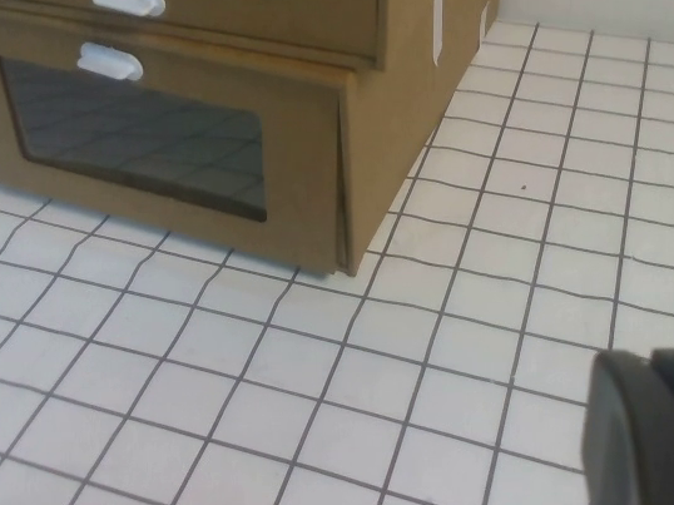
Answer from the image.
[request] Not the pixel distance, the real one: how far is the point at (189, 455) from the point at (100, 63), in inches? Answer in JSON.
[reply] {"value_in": 8.5}
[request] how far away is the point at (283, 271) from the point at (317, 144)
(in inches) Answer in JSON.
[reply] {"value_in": 4.2}
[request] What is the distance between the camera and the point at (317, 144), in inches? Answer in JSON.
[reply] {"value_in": 16.0}
